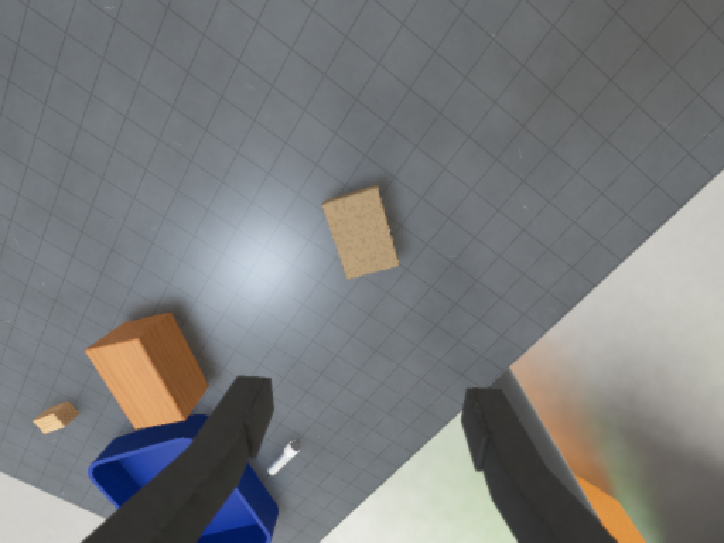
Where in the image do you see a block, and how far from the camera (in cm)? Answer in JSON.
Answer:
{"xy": [150, 371], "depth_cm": 29.7}

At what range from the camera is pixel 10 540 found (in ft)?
5.530

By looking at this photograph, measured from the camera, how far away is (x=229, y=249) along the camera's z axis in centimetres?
30.5

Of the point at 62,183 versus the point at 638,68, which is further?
the point at 62,183

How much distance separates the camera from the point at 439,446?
1.316m

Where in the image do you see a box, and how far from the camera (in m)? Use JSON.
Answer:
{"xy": [361, 232], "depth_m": 0.272}

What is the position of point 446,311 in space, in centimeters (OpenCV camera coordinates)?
(8.1, 3.9, 31.7)

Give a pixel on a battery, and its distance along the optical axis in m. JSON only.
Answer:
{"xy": [283, 457], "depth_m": 0.379}

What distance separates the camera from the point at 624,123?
25.3 centimetres

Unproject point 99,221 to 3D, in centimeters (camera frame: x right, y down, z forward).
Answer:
(-24.0, -4.6, 30.1)

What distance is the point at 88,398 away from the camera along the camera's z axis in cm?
37.9

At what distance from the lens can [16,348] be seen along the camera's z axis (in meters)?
0.358

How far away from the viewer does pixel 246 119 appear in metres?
0.265

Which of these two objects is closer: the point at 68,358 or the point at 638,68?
the point at 638,68

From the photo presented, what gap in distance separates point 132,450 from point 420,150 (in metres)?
0.429

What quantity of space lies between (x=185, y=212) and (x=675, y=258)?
1.313 m

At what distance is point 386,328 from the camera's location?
12.88 inches

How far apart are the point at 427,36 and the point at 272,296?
0.250m

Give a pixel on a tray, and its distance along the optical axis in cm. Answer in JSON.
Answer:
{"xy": [147, 464], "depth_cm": 40.9}

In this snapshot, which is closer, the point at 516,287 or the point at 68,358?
the point at 516,287

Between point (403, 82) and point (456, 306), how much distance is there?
0.196 m
